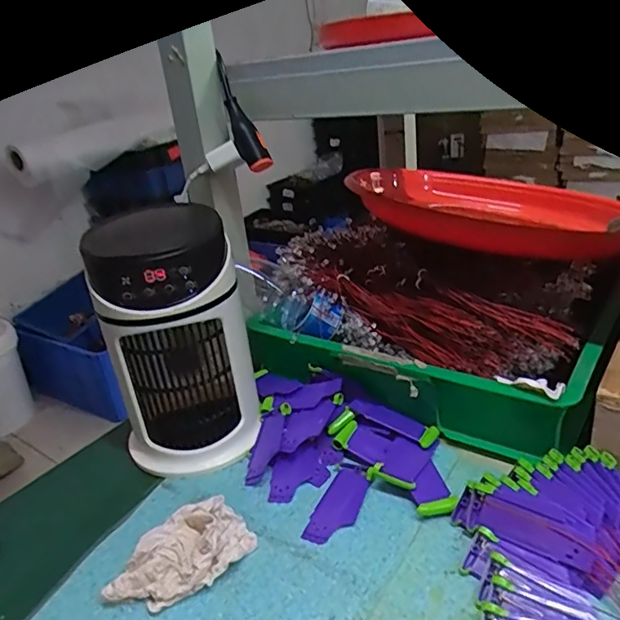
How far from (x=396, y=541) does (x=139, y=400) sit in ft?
0.866

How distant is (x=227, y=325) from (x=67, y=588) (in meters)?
0.250

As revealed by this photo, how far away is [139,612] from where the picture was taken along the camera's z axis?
0.394 m

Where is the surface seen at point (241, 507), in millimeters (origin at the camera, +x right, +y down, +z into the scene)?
(-62, 180, 487)

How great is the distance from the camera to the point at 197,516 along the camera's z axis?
1.458 feet

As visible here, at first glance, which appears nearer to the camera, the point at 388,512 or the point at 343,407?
the point at 388,512

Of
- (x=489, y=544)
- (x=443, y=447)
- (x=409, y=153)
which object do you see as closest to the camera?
(x=489, y=544)

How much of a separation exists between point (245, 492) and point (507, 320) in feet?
1.002

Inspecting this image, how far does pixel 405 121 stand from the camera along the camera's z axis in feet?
2.824

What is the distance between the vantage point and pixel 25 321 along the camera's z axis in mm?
2086

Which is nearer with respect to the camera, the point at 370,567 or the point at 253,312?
the point at 370,567

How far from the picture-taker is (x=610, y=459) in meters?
0.433

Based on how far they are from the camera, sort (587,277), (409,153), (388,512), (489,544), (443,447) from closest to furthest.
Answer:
(489,544), (388,512), (443,447), (587,277), (409,153)

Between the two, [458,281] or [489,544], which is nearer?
[489,544]

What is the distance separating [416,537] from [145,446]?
0.912 ft

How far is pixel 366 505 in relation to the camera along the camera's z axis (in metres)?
0.465

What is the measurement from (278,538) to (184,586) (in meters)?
0.082

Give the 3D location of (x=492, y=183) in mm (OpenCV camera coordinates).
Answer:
(276, -192, 812)

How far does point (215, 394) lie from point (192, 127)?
0.880 feet

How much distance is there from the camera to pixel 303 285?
0.610 metres

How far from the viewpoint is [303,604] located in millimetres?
387

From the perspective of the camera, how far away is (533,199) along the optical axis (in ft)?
2.591

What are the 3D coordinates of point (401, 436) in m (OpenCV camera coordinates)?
(0.089, 0.123, 0.518)
